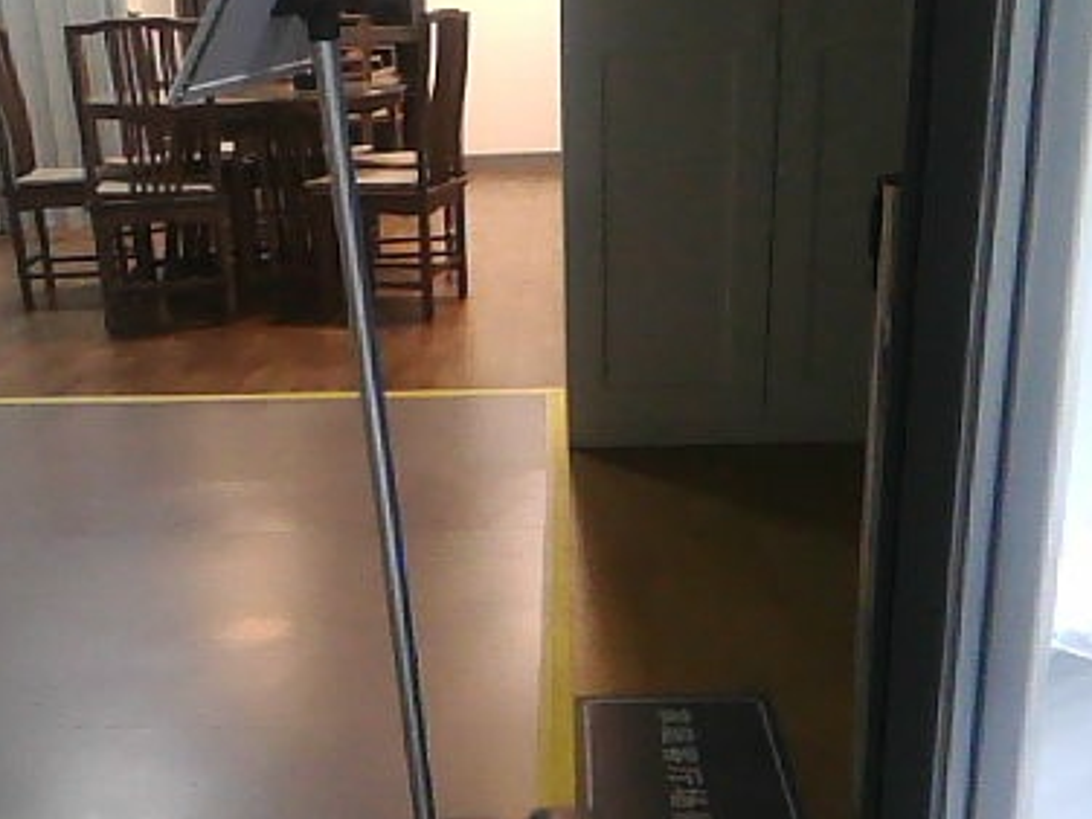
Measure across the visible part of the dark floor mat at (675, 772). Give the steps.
Physical span ≈ 28.8 cm
Edges: (582, 772), (788, 772)
Span in pixels = 788 - 582 = 206 px
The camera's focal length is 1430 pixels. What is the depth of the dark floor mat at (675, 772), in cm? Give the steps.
Distance = focal length × physical span / span in pixels = 1430 × 28.8 / 206 = 199.9 cm
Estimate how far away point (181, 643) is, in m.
2.537
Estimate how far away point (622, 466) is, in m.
3.331
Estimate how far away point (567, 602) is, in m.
2.610
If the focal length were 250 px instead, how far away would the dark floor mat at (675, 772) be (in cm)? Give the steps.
Distance = focal length × physical span / span in pixels = 250 × 28.8 / 206 = 35.0 cm
